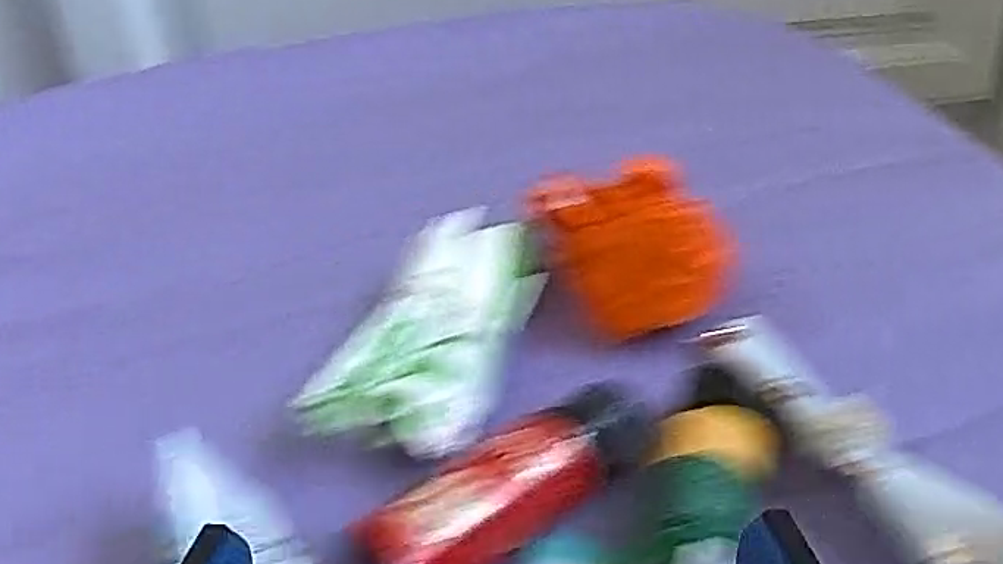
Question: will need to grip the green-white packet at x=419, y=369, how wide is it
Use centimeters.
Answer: That'd be about 3.6 cm.

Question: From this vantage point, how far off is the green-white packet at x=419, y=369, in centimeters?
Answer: Approximately 20.5 cm.

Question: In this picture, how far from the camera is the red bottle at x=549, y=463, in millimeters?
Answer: Maybe 186 mm.

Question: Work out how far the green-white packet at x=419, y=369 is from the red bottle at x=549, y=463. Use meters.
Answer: Roughly 0.039 m.

